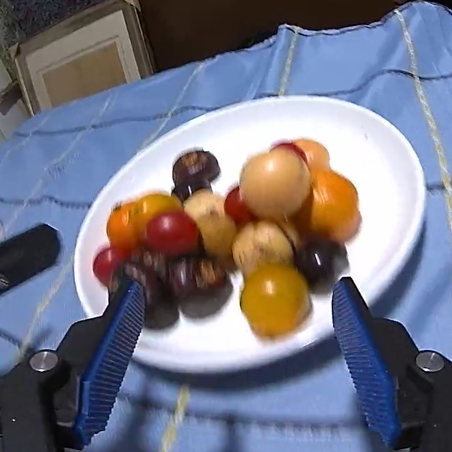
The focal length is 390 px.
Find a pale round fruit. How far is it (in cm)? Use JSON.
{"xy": [276, 176], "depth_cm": 21.6}
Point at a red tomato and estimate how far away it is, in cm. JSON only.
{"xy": [171, 233], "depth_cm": 22.1}
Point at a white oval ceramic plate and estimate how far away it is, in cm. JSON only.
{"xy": [371, 153], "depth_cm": 29.0}
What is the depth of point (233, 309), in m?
0.236
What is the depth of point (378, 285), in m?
0.183
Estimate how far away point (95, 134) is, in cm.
53.1
